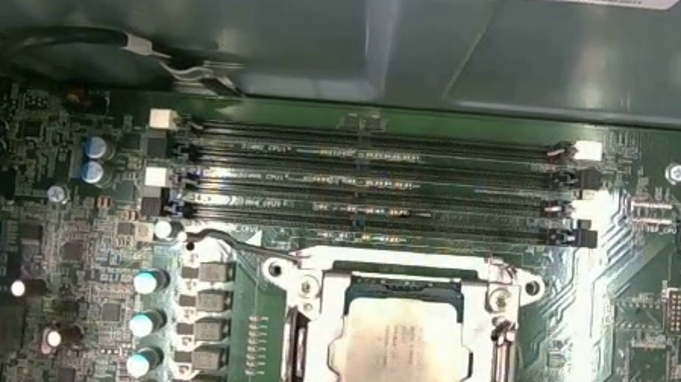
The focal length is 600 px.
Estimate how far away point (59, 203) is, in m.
0.220
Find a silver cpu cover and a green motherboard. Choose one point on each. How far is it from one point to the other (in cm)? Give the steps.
Silver cpu cover: at (408, 328), depth ≈ 21.2 cm
Green motherboard: at (646, 340), depth ≈ 22.2 cm
Difference across the image ≈ 8.9 cm
Depth difference = 22.2 - 21.2 = 1.0 cm
Straight-line distance = √(difference across the image² + depth difference²) = √(8.9² + 1.0²) = 9.0 cm
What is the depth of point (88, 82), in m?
0.216
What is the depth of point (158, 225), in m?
0.213
